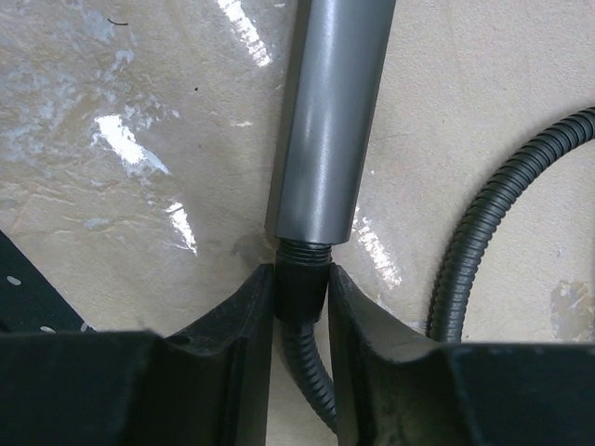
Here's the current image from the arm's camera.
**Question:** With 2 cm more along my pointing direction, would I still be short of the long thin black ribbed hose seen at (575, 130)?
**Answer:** yes

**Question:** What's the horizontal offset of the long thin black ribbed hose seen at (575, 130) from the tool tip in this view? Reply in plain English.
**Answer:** The horizontal offset in the image from the tool tip to the long thin black ribbed hose seen at (575, 130) is 11.4 cm right.

